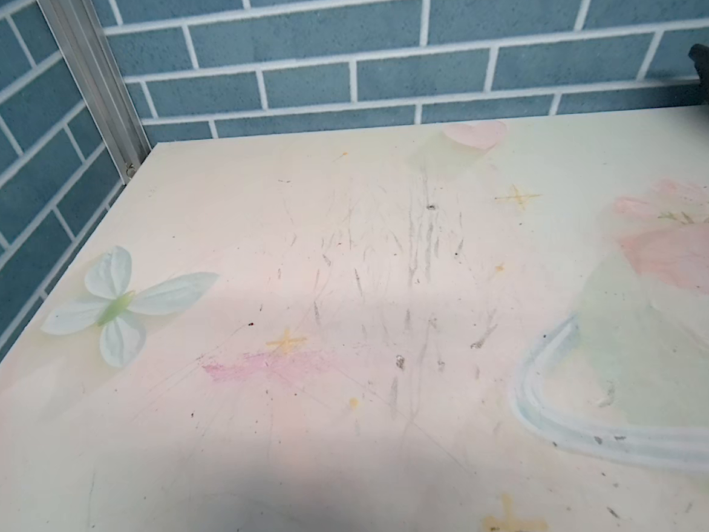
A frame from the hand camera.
Of the spot at pixel (464, 411) and the spot at pixel (173, 238), the one in front from the camera's view is the spot at pixel (464, 411).
Measured from the camera, the spot at pixel (335, 486) is 17.1 centimetres away.
In the real scene, the spot at pixel (561, 295) and the spot at pixel (464, 411) are separated by 9.7 centimetres, point to point.
The spot at pixel (409, 393) appears at a camera distance of 20.5 centimetres.
The camera is separated from the spot at pixel (427, 508) by 16.5 centimetres.
The spot at pixel (173, 238) and the spot at pixel (212, 518) are 21.0 centimetres apart.
